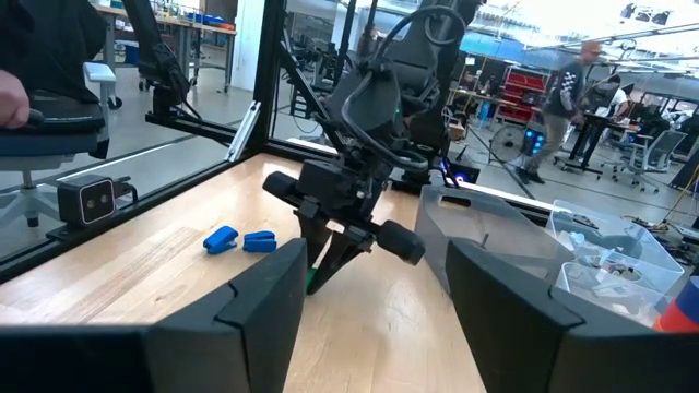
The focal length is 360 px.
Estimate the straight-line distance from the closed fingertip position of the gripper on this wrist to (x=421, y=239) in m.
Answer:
0.241

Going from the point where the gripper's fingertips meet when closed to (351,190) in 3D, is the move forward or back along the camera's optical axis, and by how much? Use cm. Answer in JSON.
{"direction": "forward", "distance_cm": 21.4}

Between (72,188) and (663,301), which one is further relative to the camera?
(663,301)

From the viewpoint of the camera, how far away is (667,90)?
13.348 ft

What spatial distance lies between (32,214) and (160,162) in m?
0.860

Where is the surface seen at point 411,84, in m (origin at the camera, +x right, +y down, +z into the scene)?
(0.066, -0.122, 0.382)

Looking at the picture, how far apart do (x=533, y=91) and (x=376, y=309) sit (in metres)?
4.530

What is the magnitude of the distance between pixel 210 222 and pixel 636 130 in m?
5.333

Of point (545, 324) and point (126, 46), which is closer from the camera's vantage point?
point (545, 324)

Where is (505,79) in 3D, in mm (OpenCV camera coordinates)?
(1831, -1404, 4168)

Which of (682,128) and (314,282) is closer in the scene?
(314,282)

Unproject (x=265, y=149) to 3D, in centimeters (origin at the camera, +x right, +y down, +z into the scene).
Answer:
(-19.0, -10.9, 79.5)

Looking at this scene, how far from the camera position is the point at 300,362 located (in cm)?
29.3

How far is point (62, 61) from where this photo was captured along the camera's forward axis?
1.347 m

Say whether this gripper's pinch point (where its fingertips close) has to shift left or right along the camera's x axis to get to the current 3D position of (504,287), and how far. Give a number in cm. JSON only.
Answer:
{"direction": "right", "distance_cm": 2.1}

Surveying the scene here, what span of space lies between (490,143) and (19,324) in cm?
437.6

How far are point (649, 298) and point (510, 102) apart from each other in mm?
4268

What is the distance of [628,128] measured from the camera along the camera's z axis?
427.3 cm

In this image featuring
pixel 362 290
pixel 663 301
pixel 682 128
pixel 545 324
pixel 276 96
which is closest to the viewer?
pixel 545 324

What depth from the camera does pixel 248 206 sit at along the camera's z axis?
533 mm

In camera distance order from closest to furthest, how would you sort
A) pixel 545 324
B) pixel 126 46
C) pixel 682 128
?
pixel 545 324, pixel 126 46, pixel 682 128

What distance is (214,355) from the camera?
51mm

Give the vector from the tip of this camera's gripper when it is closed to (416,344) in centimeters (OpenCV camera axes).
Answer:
(5.3, 12.3, 23.2)

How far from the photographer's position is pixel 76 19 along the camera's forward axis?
1.339 m

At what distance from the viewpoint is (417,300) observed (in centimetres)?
40.6

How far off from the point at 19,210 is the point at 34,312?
5.737 ft

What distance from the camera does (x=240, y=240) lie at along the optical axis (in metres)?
0.443
